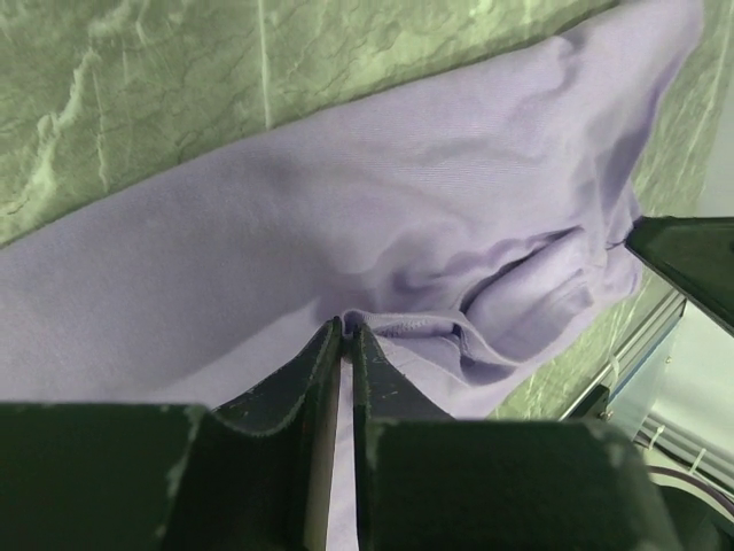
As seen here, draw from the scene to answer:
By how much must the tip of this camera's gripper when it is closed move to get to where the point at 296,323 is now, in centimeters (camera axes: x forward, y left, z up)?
(1.4, 1.9, 0.1)

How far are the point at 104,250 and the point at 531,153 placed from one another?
15.9cm

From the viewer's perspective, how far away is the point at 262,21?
0.12 metres

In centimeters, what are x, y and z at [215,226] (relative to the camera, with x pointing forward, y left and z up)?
(13.0, 4.3, 1.5)

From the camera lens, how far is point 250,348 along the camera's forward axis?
0.16 metres

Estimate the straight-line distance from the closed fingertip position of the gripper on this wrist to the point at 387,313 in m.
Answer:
0.04

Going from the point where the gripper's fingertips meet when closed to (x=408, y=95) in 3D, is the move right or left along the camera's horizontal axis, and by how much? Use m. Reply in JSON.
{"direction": "right", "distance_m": 0.021}

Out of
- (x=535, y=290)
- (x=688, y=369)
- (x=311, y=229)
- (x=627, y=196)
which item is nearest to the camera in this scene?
(x=311, y=229)

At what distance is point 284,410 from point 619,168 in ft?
0.84

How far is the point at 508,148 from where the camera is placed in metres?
0.18

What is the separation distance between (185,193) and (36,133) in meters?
0.03

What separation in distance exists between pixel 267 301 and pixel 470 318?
109mm

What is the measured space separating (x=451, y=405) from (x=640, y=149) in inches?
7.25

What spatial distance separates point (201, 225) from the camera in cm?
12.7

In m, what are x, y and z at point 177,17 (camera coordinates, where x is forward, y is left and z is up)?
(0.109, 0.046, 0.064)

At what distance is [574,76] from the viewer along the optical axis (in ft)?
0.61

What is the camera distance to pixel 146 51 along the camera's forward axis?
0.353 ft

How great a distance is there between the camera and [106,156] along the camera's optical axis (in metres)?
0.11

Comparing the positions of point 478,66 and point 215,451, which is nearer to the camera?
point 215,451

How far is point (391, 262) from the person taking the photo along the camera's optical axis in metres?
0.18

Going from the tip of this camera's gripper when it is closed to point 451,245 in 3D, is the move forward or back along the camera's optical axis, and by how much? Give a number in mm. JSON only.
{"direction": "forward", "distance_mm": 42}

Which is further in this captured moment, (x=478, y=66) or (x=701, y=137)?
(x=701, y=137)

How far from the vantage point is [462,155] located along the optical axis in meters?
0.17

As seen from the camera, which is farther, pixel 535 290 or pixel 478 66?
pixel 535 290

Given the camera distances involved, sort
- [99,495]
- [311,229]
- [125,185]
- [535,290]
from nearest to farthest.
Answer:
[99,495] → [125,185] → [311,229] → [535,290]

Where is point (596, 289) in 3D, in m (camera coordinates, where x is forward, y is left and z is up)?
(0.304, -0.158, -0.008)

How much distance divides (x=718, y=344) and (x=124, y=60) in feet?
2.21
